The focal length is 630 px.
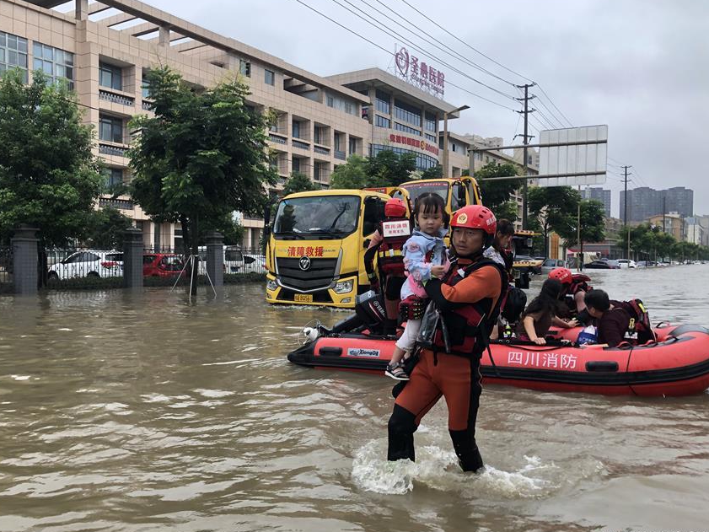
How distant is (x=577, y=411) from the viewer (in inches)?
239

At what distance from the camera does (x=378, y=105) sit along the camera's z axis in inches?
2656

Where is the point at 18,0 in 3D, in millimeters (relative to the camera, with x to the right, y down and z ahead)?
(-18887, -14909, 35709)

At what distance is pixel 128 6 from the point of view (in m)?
39.1

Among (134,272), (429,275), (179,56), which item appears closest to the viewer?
(429,275)

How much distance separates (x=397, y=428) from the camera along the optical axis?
12.6 feet

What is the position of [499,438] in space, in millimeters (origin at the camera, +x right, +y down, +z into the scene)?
(1176, 1402, 5123)

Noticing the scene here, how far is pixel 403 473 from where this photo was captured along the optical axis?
394cm

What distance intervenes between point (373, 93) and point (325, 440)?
210 ft

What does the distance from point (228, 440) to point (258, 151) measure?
15.6m

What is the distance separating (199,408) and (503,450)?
9.48 feet

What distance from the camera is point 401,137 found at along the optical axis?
215 ft

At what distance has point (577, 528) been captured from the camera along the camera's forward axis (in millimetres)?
3456

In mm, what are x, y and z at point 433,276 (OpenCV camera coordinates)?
(471, 65, 3766)

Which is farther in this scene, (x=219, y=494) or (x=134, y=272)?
(x=134, y=272)

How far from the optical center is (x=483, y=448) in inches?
190

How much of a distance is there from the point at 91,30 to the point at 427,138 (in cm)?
4309

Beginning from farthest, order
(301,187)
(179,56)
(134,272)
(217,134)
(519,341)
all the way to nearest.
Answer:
(179,56) > (301,187) > (134,272) > (217,134) > (519,341)

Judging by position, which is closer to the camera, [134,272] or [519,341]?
[519,341]

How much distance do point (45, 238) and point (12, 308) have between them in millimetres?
5552

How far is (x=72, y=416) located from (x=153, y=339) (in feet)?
16.3

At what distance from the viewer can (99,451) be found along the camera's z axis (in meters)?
4.70

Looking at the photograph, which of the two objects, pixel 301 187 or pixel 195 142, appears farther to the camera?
pixel 301 187
